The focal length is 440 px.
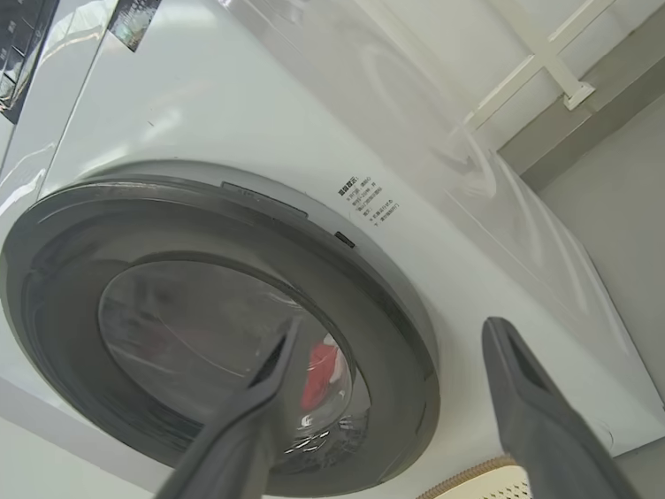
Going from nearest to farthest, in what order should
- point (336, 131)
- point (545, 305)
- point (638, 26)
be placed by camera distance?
1. point (336, 131)
2. point (545, 305)
3. point (638, 26)

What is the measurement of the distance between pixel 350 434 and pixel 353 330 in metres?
0.190

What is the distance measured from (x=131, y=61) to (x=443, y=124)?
1.268 ft

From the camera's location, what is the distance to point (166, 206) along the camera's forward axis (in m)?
0.360

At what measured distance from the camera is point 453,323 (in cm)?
42.2

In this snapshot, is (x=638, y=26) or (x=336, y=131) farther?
(x=638, y=26)

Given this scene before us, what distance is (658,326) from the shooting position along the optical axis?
58.3 cm

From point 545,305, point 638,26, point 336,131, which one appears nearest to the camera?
point 336,131

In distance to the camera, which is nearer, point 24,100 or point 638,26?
point 24,100

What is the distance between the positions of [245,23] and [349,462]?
0.481 m

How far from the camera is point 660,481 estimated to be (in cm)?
44.3

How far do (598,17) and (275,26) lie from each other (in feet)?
3.659

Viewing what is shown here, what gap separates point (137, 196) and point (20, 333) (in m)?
0.271

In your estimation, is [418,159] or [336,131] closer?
[336,131]

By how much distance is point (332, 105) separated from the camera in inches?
13.74

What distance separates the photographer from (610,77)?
106.4 cm

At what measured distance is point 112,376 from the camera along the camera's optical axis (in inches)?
21.87

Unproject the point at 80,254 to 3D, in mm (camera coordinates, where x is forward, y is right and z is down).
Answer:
(423, -230, 6)

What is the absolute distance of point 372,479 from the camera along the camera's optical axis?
1.735ft

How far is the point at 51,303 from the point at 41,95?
0.204 metres

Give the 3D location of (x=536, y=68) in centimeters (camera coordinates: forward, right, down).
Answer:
(113.2, 53.2, -47.5)

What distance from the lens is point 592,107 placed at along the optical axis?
3.404 feet

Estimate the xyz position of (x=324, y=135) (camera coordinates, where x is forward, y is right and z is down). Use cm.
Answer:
(35.4, -0.6, -8.8)
